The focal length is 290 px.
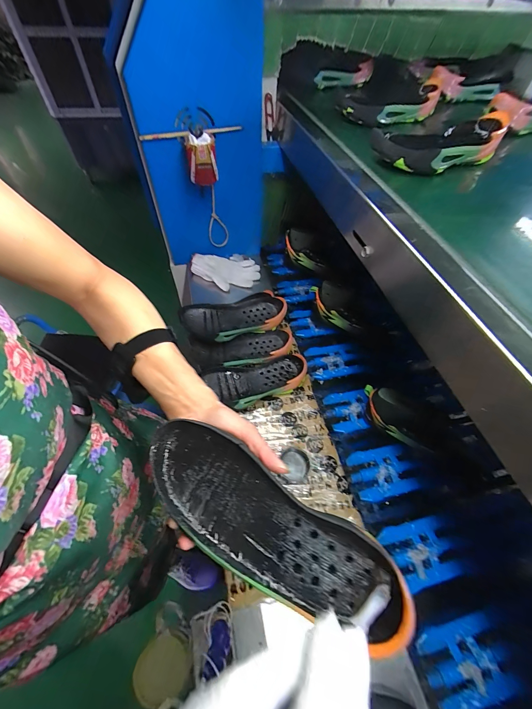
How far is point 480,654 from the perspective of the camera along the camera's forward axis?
0.43m

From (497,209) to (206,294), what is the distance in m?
0.70

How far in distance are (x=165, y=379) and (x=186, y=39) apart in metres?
0.93

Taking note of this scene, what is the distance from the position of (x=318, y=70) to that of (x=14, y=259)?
84.4 centimetres

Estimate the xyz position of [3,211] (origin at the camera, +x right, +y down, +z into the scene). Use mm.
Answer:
(-212, -115, 234)

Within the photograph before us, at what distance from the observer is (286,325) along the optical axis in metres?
0.76

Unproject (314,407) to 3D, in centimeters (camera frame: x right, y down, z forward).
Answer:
(10.5, 11.5, 62.8)

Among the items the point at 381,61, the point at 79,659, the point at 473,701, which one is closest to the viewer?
the point at 473,701

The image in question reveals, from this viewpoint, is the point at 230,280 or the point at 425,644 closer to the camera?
the point at 425,644

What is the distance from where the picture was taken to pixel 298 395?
64.3cm

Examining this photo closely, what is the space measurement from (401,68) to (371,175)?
20.45 inches

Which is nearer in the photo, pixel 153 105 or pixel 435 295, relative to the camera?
pixel 435 295

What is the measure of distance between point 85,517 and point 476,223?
71.8cm

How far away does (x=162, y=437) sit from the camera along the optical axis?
0.29 meters

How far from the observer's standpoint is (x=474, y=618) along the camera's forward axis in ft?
1.51

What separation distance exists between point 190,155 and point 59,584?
75.7cm

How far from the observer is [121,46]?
579 millimetres

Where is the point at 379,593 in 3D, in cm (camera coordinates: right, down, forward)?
(8.7, 18.2, 22.1)

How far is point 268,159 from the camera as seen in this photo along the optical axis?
0.76 m

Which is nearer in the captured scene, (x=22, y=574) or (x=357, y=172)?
(x=22, y=574)

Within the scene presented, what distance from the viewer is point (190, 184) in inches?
29.50

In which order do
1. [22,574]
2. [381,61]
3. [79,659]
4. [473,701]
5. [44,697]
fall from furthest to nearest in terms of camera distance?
[79,659], [44,697], [381,61], [473,701], [22,574]

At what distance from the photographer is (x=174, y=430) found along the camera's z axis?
300 mm
